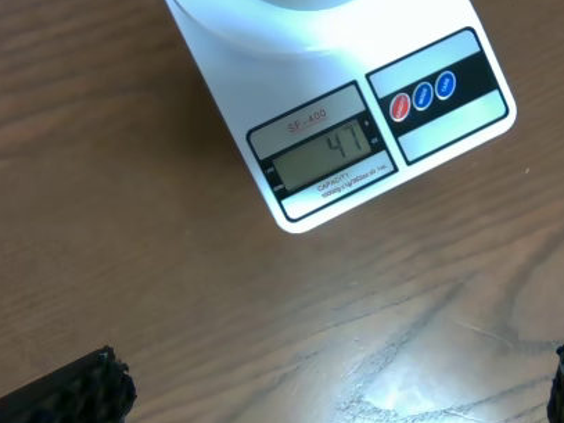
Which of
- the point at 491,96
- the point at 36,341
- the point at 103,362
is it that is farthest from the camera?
the point at 36,341

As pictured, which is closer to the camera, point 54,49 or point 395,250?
point 395,250

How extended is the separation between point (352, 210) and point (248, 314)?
3.34 inches

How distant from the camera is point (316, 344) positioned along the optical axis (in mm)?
257

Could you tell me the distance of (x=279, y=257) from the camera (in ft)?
0.863

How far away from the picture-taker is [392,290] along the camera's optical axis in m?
0.256

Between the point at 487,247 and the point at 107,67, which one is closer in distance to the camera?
the point at 487,247

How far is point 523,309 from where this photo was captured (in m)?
0.248

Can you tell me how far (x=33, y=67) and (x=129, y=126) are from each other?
0.215ft

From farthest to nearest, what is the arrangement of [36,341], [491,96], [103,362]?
[36,341] > [491,96] > [103,362]

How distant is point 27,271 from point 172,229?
8.5cm

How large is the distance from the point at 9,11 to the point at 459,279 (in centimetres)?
30.6

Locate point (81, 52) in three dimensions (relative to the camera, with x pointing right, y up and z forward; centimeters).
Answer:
(-11.5, 9.3, 28.2)

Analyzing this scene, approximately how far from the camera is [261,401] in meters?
0.258

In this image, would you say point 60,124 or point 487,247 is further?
point 60,124

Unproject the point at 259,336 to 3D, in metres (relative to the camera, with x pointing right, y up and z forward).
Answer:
(-0.012, -0.072, 0.260)

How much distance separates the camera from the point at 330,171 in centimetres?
24.8

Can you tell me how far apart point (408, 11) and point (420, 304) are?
166 millimetres

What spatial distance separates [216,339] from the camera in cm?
26.2

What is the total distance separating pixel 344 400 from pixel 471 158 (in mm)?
160

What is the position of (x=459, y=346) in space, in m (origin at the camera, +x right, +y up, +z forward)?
(0.104, -0.079, 0.250)

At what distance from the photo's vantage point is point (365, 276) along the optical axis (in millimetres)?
258

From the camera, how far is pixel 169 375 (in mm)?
263
